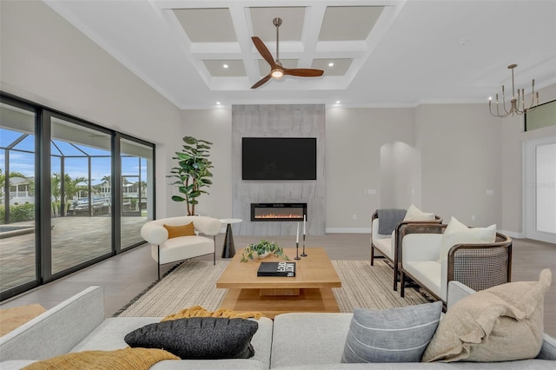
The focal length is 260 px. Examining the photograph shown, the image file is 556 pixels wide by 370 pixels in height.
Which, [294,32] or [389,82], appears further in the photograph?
[389,82]

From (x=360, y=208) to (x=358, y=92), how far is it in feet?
8.78

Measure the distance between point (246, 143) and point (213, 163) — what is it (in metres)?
0.98

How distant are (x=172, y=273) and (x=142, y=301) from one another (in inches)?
32.2

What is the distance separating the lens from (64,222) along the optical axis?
11.0 ft

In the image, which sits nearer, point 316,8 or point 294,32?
point 316,8

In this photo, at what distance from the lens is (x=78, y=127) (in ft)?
11.6

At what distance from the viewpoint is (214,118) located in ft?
20.7

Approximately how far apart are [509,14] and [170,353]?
178 inches

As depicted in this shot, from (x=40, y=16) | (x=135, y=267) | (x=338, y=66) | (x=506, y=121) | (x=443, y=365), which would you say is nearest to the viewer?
(x=443, y=365)

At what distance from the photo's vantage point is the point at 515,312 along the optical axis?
821 mm

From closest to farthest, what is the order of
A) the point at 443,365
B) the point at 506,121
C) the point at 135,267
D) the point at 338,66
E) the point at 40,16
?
the point at 443,365, the point at 40,16, the point at 135,267, the point at 338,66, the point at 506,121

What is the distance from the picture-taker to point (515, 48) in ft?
12.4

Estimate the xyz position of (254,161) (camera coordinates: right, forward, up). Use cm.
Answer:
(-56, 607, 54)

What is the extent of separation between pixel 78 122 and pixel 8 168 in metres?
1.08

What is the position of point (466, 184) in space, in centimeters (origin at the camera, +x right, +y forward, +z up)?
(435, 594, 1)

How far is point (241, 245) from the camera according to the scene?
16.4ft

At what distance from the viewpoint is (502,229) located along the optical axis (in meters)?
5.89

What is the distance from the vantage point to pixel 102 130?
3918 millimetres

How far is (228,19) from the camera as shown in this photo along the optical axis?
3428 millimetres

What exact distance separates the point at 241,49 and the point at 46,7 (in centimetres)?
224

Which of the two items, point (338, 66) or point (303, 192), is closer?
point (338, 66)

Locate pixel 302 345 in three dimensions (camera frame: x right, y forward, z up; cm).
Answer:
(12, 124, -77)
